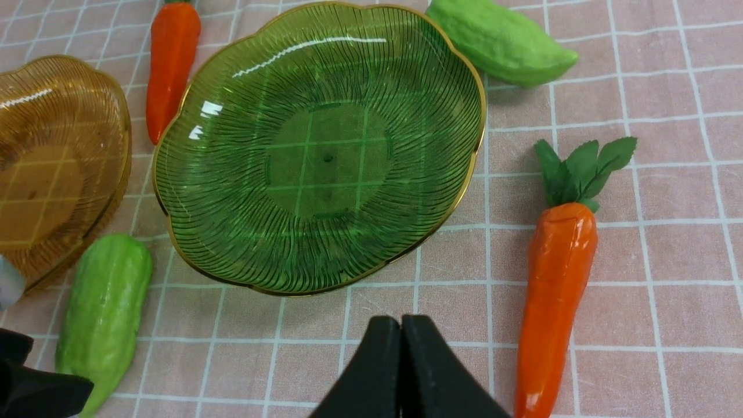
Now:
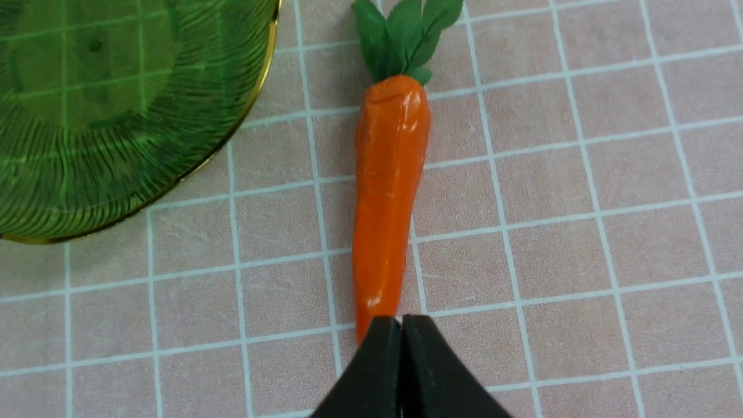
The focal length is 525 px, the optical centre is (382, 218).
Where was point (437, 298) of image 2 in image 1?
[590, 404]
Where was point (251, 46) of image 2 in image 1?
[448, 170]
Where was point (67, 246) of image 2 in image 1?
[283, 304]
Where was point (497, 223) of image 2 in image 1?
[652, 343]
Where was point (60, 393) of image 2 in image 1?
out of view
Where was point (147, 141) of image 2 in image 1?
[357, 233]
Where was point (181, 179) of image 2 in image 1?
[386, 264]
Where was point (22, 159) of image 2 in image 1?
[261, 234]
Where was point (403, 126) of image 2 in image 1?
[575, 243]
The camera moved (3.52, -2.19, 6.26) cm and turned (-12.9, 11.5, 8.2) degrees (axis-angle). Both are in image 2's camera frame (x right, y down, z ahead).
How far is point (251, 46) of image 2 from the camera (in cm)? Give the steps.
Same point in image 1: (448, 170)
Lens distortion: small
With the camera's turn undone = (448, 170) rotated by (12.9, -11.5, -8.2) degrees = (326, 45)
Disparity in x = 326 - 251 = 75 px
Pixels from centre = 326 - 382 = -56 px
Depth = (focal length * move right - pixels from centre * move ahead) / disparity = (525 * 3.52 - (-56) * 6.26) / 75 = (1848 - (-350.56)) / 75 = 2198.56 / 75 = 29.3 cm
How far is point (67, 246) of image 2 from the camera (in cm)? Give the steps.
Same point in image 1: (283, 304)
Lens distortion: small
With the camera's turn undone = (283, 304) rotated by (12.9, -11.5, -8.2) degrees = (176, 208)
Disparity in x = 176 - 67 = 109 px
Pixels from centre = 176 - 382 = -206 px
Depth = (focal length * move right - pixels from centre * move ahead) / disparity = (525 * 3.52 - (-206) * 6.26) / 109 = (1848 - (-1289.56)) / 109 = 3137.56 / 109 = 28.8 cm
